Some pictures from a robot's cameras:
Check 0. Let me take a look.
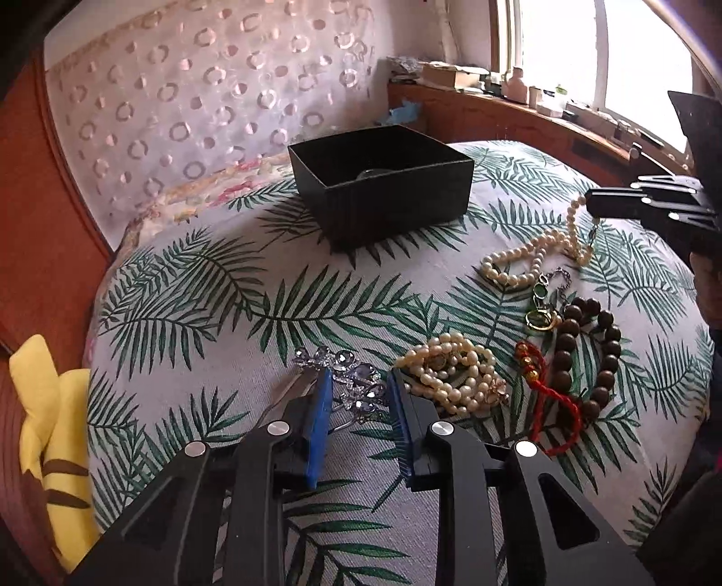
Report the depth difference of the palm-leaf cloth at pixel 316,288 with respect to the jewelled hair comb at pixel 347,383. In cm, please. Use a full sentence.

In this image, the palm-leaf cloth at pixel 316,288 is behind the jewelled hair comb at pixel 347,383 by roughly 4.8 cm.

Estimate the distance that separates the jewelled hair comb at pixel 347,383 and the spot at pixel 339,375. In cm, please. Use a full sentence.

The actual distance between the jewelled hair comb at pixel 347,383 and the spot at pixel 339,375 is close to 0.6 cm.

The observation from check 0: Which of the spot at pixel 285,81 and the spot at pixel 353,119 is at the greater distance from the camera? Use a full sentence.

Between the spot at pixel 285,81 and the spot at pixel 353,119, the object deeper in the scene is the spot at pixel 353,119.

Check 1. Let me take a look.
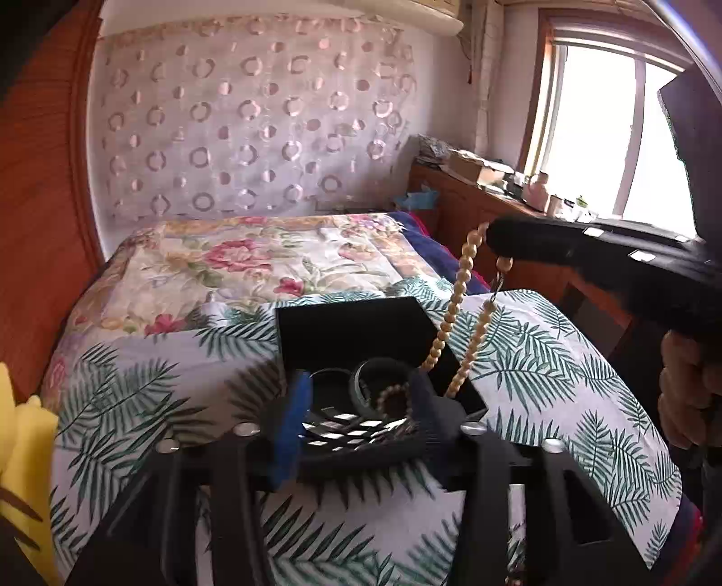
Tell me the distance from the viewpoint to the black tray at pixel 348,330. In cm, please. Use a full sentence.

Seen from the camera, the black tray at pixel 348,330 lies at a depth of 24.0 cm.

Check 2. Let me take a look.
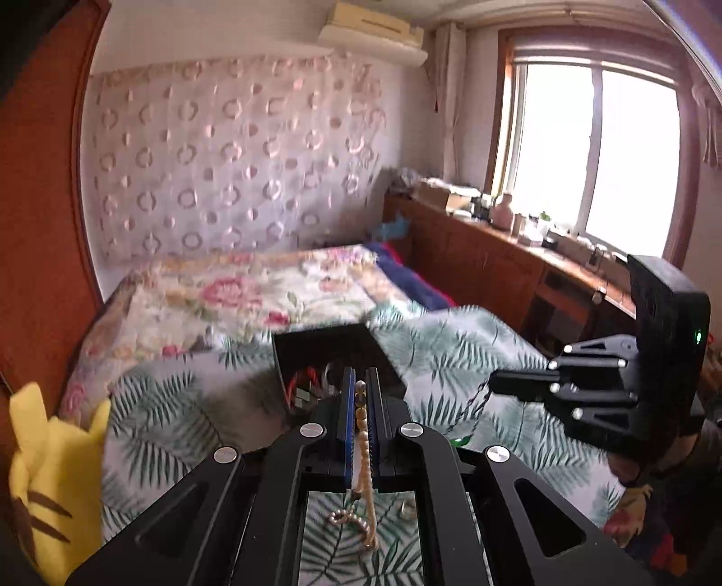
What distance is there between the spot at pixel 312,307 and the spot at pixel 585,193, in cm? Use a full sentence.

Measured in 3D, the distance from the spot at pixel 312,307 to the spot at pixel 585,193 is 171.2 cm.

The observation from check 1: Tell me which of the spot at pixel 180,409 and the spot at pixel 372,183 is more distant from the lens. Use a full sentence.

Depth comparison of the spot at pixel 180,409 and the spot at pixel 372,183: the farther is the spot at pixel 372,183.

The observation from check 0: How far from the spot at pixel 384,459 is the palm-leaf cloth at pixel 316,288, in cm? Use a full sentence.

The real-world distance between the palm-leaf cloth at pixel 316,288 and the spot at pixel 384,459 is approximately 11.7 cm.

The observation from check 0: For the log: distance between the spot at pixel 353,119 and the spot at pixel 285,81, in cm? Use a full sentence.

Taking depth into account, the spot at pixel 353,119 and the spot at pixel 285,81 are 61.8 cm apart.

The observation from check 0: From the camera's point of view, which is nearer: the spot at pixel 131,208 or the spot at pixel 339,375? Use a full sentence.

Looking at the spot at pixel 131,208 and the spot at pixel 339,375, what sits nearer the lens is the spot at pixel 339,375.

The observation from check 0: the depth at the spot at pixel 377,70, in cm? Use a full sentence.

Relative to the camera, the spot at pixel 377,70 sits at a depth of 155.9 cm.

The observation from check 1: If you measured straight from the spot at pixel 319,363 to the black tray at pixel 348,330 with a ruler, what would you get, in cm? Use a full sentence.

The Euclidean distance from the spot at pixel 319,363 to the black tray at pixel 348,330 measures 4.0 cm.

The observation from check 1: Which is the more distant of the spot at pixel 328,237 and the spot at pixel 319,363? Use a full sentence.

Of the spot at pixel 328,237 and the spot at pixel 319,363, the more distant from the viewpoint is the spot at pixel 328,237.

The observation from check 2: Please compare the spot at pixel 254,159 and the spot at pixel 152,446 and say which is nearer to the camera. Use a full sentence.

Of the spot at pixel 254,159 and the spot at pixel 152,446, the shallower in depth is the spot at pixel 152,446.

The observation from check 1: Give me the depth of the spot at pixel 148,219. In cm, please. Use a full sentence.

The spot at pixel 148,219 sits 146.8 cm from the camera.

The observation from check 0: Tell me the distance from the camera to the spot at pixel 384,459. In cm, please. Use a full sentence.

The spot at pixel 384,459 lies at roughly 11.6 cm from the camera.

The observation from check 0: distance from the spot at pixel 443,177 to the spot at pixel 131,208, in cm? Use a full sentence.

The vector from the spot at pixel 443,177 to the spot at pixel 131,208 has a length of 219.0 cm.

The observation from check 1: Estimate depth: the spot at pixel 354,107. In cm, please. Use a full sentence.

The spot at pixel 354,107 is at a depth of 156.7 cm.

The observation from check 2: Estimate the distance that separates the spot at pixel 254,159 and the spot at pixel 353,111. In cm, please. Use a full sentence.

Measured point to point, the spot at pixel 254,159 and the spot at pixel 353,111 are 83.0 cm apart.

